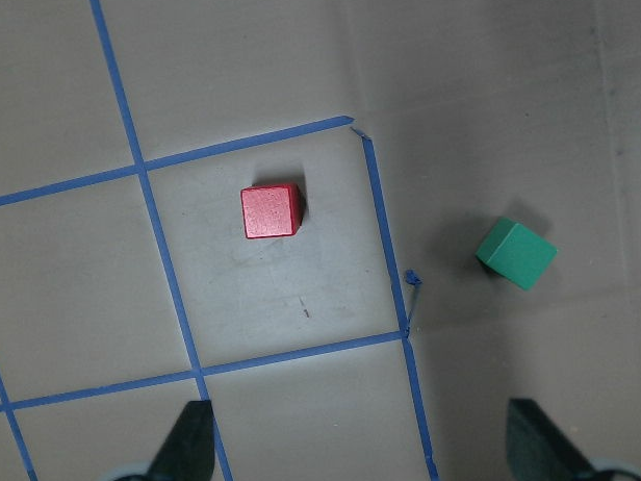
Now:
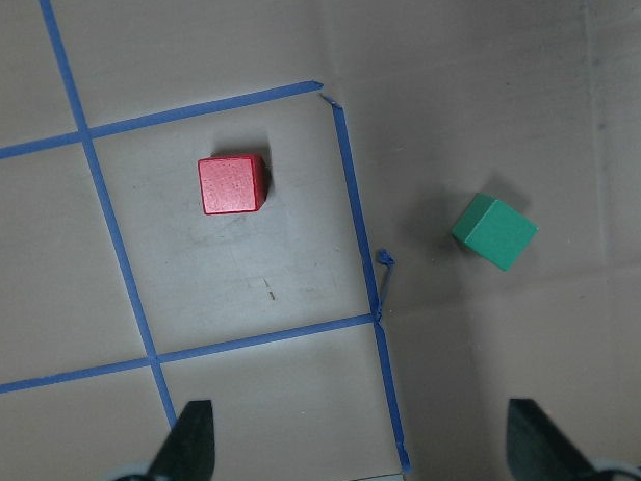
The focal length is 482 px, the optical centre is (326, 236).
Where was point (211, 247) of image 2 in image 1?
[251, 268]
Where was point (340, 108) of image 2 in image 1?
[370, 140]
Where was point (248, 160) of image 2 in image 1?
[285, 189]
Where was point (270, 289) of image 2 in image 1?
[304, 308]
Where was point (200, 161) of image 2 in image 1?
[243, 190]
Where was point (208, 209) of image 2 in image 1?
[249, 234]
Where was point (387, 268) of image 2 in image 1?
[414, 287]
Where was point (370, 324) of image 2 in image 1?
[399, 341]
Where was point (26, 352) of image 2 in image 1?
[84, 363]
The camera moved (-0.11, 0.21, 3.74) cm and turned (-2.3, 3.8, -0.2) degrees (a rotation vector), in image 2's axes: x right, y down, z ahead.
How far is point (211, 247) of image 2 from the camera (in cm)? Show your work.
Match in image 1: (251, 268)
Lens distortion: small
Corrected for the turn = (251, 268) rotated by (2.3, -3.8, 0.2) degrees = (218, 249)
Disparity in x = 218 - 211 = 7 px, too small to triangulate
Depth: about 48.3 cm
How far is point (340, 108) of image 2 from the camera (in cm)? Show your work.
Match in image 1: (370, 140)
Lens distortion: small
Corrected for the turn = (370, 140) rotated by (2.3, -3.8, 0.2) degrees = (339, 120)
Disparity in y = 120 - 108 = 12 px
Pixels from centre = 120 - 236 = -116 px
Depth = (focal length * move down - pixels from centre * move ahead) / disparity = (482 * 0.21 - (-116) * 3.74) / 12 = (101.22 - (-433.84)) / 12 = 535.06 / 12 = 44.6 cm
